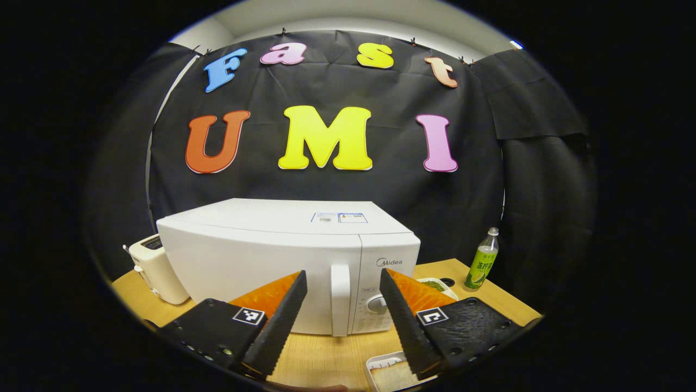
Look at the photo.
Q1. How far is the microwave at (288,261) from where the picture was taken (centimeters)? Just the number. Don't guess: give none if it isn't shown.
A1. 17

Q2. Which lies at the greater depth: the point at (446,172) or the point at (224,266)?
A2. point at (446,172)

Q3. Give the pixel coordinates of a green bottle. Don't guess: give none if it isn't shown.
A3. (482,265)

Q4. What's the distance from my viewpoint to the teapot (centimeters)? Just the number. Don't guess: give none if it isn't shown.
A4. none

